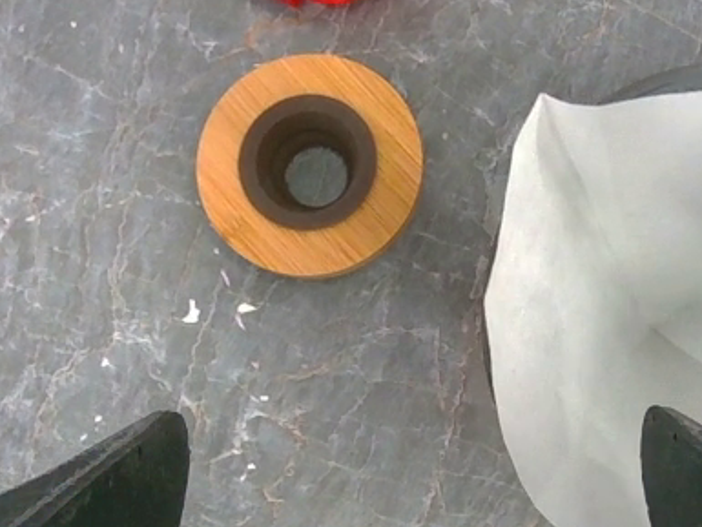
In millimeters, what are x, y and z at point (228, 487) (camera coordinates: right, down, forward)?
(-55, 102, 357)

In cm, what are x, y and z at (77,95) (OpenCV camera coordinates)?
(-13.0, -8.0, 40.0)

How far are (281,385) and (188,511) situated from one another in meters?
0.07

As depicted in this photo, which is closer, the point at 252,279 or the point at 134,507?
the point at 134,507

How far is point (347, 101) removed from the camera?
0.36 meters

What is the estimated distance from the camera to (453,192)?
14.47 inches

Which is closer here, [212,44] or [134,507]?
[134,507]

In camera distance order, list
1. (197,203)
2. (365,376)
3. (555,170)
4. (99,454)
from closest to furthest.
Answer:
1. (99,454)
2. (555,170)
3. (365,376)
4. (197,203)

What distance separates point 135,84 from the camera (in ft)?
1.30

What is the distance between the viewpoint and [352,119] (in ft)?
1.16

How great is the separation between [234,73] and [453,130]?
108 mm

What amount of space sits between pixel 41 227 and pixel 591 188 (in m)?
0.30

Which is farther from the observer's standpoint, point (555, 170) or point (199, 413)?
point (199, 413)

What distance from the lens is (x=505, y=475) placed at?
0.34 m

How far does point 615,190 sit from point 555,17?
0.25m

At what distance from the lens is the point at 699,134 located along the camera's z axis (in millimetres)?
143

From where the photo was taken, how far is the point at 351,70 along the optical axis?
35.8cm

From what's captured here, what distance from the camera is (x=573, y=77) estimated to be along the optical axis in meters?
0.37

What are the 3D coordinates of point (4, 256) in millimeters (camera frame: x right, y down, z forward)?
(-163, -3, 390)

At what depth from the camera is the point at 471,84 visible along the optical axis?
0.38 m

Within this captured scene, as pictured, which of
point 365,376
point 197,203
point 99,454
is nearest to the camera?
point 99,454

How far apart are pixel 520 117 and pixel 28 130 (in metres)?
0.24

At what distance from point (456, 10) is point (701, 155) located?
10.14 inches
